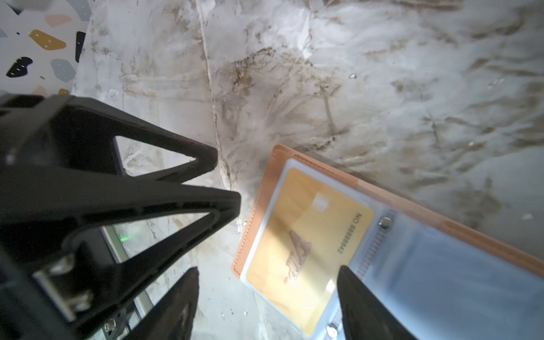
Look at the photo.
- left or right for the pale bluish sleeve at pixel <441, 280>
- right
